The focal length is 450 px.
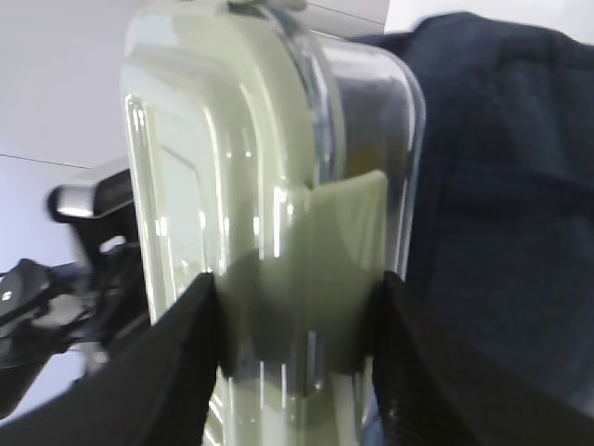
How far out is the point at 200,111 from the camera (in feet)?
0.315

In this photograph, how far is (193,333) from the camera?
94mm

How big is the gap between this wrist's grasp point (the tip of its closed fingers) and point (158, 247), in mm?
64

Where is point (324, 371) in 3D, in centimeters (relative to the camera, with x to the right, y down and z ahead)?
(0.6, 3.9, 10.7)

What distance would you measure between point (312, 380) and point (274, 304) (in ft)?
0.072

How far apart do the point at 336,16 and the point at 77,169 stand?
0.616 m

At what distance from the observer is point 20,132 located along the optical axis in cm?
89.5

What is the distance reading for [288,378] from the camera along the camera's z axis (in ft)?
0.352

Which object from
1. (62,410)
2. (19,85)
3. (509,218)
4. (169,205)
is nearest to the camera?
(62,410)

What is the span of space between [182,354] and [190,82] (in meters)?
0.057

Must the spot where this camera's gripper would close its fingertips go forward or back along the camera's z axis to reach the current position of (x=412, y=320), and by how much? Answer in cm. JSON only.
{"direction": "back", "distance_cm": 2.9}

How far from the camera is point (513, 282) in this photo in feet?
0.701

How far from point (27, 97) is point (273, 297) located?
956 millimetres

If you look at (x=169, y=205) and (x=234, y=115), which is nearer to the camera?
(x=234, y=115)

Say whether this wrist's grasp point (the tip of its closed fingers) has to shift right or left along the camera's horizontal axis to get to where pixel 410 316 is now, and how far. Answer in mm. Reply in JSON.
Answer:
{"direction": "right", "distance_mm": 24}

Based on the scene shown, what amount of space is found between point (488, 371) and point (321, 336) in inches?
1.52

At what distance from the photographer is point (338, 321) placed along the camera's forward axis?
0.104 m

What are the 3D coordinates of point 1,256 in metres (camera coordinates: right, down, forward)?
(-0.625, 0.106, 0.964)

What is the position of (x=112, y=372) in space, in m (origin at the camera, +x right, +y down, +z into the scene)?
(-0.031, 0.027, 0.076)

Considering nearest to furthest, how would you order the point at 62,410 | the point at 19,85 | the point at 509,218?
the point at 62,410, the point at 509,218, the point at 19,85

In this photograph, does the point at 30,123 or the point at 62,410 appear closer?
the point at 62,410

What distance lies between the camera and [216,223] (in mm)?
103

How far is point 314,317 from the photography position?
10.1 centimetres

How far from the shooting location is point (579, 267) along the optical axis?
0.216 metres

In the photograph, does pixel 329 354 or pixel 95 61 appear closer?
pixel 329 354

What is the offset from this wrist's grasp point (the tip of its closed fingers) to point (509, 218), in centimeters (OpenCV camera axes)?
(9.9, -2.0, 9.2)

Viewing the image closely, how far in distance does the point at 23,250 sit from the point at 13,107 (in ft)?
0.979
